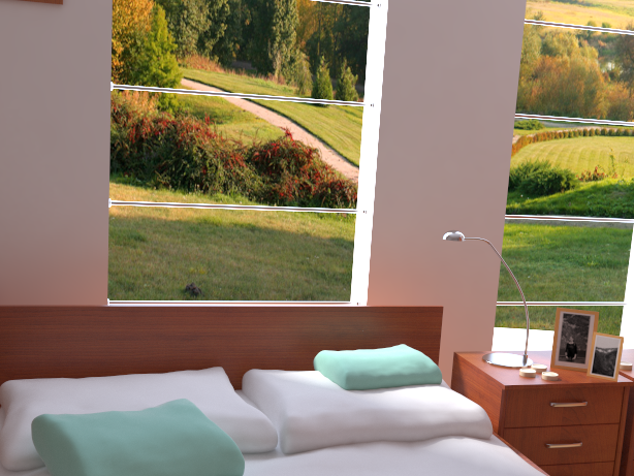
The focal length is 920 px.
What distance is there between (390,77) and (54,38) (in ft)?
3.58

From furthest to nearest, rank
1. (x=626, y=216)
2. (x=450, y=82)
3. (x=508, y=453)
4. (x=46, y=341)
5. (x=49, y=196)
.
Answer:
(x=626, y=216), (x=450, y=82), (x=49, y=196), (x=46, y=341), (x=508, y=453)

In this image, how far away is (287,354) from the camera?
2.94 meters

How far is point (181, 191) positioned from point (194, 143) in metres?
0.28

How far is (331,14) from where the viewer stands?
16.9 feet

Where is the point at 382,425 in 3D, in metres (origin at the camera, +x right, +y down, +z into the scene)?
(0.18, 0.51, 2.43)

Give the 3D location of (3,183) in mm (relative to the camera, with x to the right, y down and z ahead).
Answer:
(-963, -166, 2882)

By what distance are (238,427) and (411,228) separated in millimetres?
1169

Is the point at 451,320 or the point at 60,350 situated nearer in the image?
the point at 60,350

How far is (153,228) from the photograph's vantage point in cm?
510

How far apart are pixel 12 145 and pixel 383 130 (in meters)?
1.20

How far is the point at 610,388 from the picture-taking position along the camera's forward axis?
108 inches

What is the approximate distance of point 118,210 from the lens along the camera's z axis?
5.02 m

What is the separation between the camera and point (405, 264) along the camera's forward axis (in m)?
3.27

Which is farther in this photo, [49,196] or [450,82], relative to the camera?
[450,82]

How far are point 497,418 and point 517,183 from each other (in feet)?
9.48

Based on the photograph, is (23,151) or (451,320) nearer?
(23,151)

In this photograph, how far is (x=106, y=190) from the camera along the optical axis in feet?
9.73

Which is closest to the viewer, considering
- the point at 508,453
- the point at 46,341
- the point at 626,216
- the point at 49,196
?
the point at 508,453

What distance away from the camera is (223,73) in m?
5.09

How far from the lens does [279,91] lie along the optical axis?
5.17 metres

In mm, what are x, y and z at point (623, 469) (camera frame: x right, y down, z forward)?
(971, 733, 2828)

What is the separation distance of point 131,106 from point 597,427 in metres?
3.15
